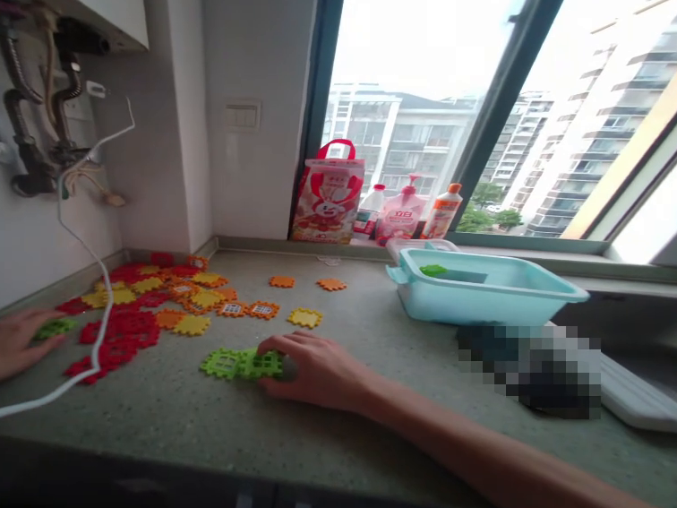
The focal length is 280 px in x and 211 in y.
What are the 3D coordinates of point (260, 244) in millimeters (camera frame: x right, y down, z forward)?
(-227, -35, 776)

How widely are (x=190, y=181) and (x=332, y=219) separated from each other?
37.6 cm

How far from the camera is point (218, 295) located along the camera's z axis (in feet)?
1.64

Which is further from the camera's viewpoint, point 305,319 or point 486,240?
point 486,240

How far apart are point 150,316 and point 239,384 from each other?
218mm

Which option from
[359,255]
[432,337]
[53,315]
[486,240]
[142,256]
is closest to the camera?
[53,315]

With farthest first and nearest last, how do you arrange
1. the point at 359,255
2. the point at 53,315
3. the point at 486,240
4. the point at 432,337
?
the point at 486,240
the point at 359,255
the point at 432,337
the point at 53,315

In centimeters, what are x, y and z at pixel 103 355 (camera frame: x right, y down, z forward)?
(-31.9, 18.6, 31.4)

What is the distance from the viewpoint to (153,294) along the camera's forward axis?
0.47 meters

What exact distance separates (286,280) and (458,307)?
31.6 centimetres

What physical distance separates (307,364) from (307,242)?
1.790 feet

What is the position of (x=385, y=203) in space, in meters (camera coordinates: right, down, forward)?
(0.123, -0.188, 0.848)

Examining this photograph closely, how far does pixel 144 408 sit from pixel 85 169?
1.657 feet

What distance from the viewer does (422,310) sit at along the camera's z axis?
1.784 feet

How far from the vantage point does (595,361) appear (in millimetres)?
431

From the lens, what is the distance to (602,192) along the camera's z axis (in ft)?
3.52

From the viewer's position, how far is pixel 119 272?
52.2 cm

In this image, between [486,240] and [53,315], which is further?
[486,240]

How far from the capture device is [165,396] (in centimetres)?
28.7

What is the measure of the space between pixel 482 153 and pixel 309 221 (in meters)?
0.50

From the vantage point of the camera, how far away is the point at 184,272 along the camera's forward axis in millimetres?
559

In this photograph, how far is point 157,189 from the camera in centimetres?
52.0

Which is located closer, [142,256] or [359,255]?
[142,256]
